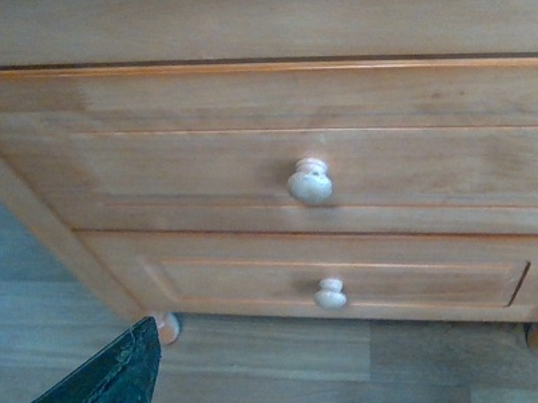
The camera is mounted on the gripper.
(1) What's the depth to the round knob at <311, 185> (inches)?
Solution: 11.3
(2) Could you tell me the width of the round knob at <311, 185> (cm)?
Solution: 2.3
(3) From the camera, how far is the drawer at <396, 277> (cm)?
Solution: 40.9
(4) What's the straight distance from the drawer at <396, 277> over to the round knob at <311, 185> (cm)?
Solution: 15.2
